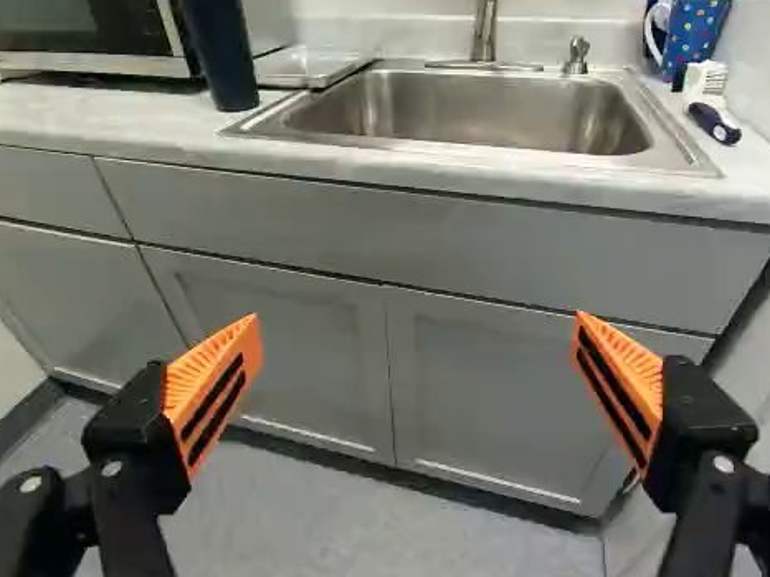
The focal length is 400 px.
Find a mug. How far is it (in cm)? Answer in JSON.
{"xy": [698, 17], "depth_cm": 66.4}
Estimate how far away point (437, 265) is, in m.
0.546
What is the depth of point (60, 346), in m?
1.005
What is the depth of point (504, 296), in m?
0.546
